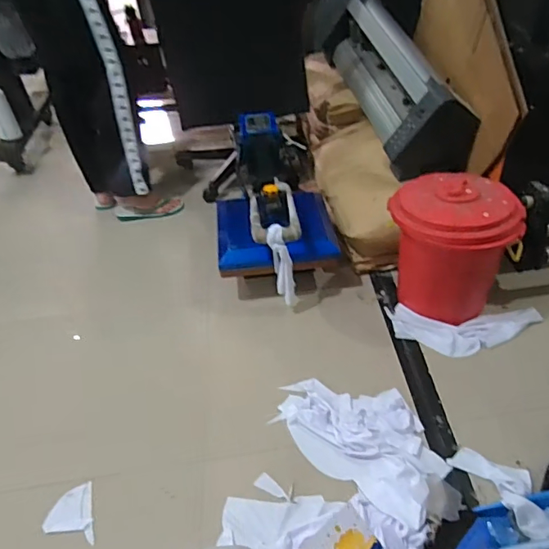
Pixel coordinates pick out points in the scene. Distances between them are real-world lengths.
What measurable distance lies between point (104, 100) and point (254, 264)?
0.836m

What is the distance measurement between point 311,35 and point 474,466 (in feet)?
6.899

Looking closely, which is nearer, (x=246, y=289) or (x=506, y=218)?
(x=506, y=218)

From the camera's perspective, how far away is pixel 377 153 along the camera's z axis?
1.828m

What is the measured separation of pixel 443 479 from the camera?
40.28 inches

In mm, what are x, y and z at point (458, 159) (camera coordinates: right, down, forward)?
(657, -405, 1660)

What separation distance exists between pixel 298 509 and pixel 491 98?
1331 mm

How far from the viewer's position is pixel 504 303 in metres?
1.505

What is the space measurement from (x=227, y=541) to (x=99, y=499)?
32.6 centimetres

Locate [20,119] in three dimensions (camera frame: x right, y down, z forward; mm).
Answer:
(-1035, -629, 2286)

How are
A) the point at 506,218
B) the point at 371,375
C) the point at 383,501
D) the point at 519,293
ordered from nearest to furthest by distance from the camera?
1. the point at 383,501
2. the point at 506,218
3. the point at 371,375
4. the point at 519,293

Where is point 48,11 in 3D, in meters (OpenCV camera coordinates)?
(-0.687, -0.814, 1.743)

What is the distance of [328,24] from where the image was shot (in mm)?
2359

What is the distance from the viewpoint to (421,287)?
54.12 inches

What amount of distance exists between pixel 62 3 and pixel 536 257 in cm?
165.8

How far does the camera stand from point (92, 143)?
1979 millimetres

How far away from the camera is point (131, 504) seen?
1106 millimetres

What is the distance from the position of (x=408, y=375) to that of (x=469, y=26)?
3.894ft

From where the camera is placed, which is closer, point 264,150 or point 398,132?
point 398,132

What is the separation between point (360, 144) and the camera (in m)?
1.936

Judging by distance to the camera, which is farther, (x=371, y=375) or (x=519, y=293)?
(x=519, y=293)

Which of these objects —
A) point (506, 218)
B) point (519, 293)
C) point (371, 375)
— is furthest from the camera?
point (519, 293)

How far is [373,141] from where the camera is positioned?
1923 mm
